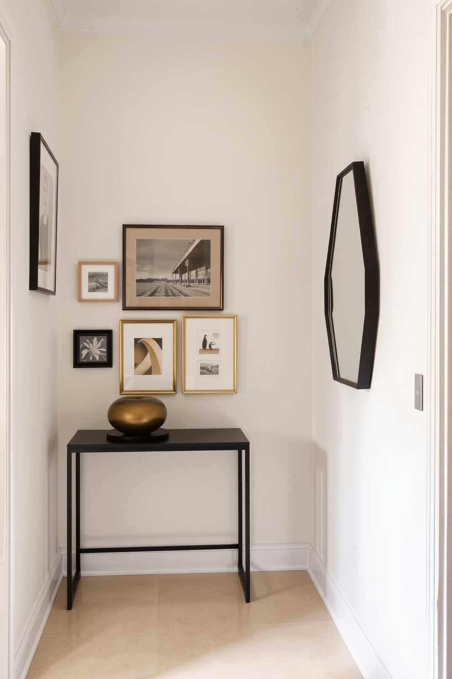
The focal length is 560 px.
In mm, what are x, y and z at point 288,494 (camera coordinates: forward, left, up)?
(2996, -338, -834)

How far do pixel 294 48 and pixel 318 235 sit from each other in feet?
3.32

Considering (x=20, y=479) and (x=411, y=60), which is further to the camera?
(x=20, y=479)

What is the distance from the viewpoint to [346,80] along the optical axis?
93.7 inches

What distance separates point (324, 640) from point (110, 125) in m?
2.63

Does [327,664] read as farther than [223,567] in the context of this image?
No

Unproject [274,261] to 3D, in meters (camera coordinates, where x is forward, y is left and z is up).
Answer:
(2.96, -0.26, 0.41)

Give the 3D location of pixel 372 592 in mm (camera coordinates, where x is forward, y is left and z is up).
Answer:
(2055, -540, -933)

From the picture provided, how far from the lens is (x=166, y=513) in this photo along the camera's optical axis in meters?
2.94

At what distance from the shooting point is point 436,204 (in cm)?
151

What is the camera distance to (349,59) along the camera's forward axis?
7.64 ft

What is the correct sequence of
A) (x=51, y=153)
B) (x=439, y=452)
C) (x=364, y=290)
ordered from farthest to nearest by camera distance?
1. (x=51, y=153)
2. (x=364, y=290)
3. (x=439, y=452)

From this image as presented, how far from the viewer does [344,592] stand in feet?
7.88

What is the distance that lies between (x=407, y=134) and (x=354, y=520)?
148 cm

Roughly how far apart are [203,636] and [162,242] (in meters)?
1.85

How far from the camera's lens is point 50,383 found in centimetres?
270

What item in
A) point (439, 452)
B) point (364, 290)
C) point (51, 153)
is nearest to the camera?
point (439, 452)

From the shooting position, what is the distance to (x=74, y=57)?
2.85 meters

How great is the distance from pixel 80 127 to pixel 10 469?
5.95 feet

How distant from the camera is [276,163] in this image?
116 inches

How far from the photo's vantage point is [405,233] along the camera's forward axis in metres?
1.75

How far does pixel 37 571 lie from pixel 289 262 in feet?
6.24

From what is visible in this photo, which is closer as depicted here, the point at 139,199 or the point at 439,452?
the point at 439,452
